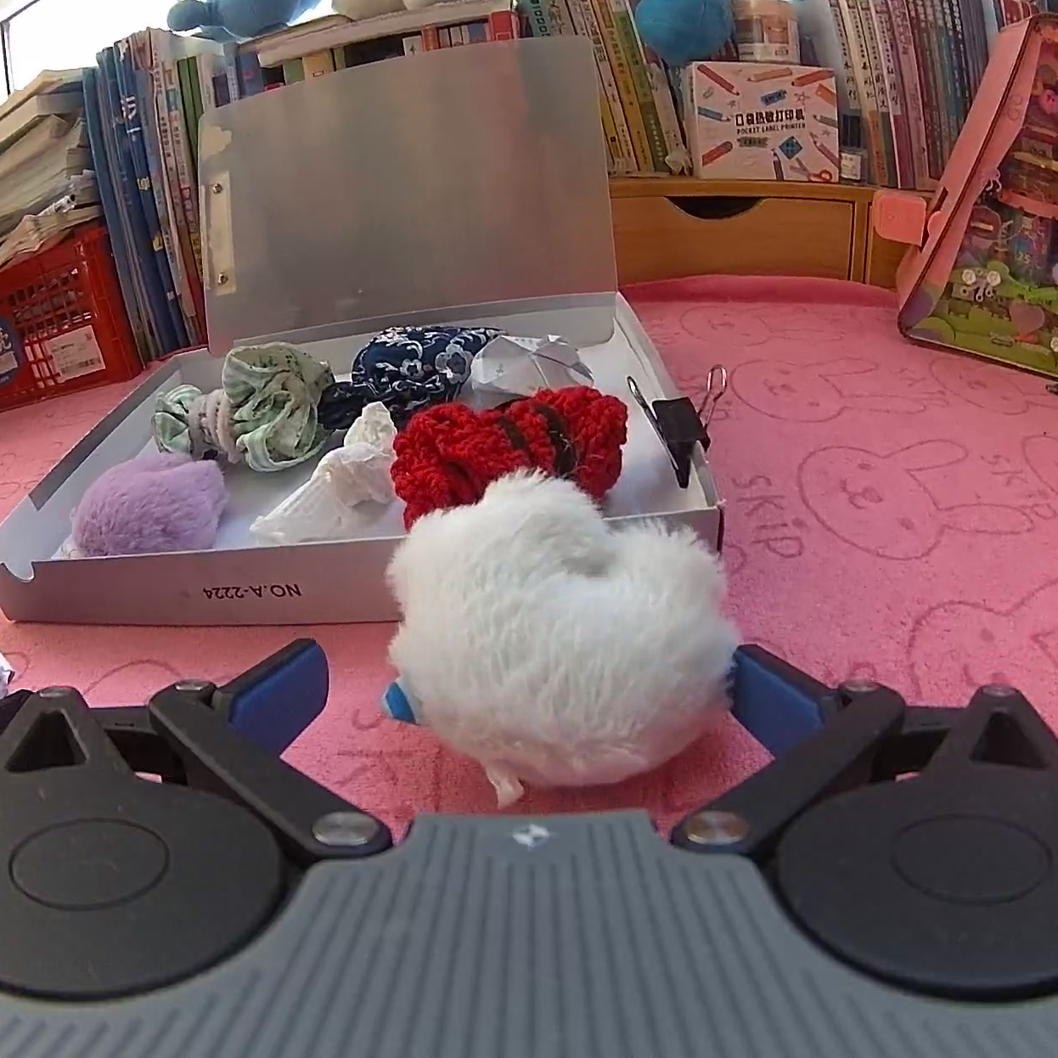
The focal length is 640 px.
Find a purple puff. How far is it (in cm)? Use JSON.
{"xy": [160, 500], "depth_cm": 21.9}
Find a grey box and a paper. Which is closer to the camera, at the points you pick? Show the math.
Grey box: at (424, 189), depth: about 41.3 cm
Paper: at (509, 369), depth: about 28.9 cm
Comparison: 28.9 < 41.3
Answer: paper
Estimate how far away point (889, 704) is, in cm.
7.9
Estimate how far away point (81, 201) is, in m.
0.378
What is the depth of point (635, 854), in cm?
5.2
